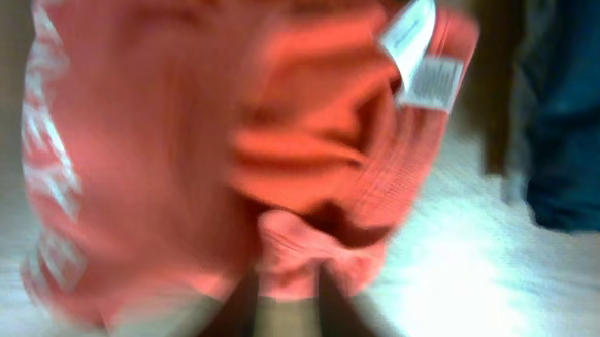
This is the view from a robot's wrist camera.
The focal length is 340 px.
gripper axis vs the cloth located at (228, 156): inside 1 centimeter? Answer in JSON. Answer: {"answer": false}
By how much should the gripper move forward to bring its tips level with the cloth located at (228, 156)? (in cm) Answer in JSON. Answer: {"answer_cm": 10.4}
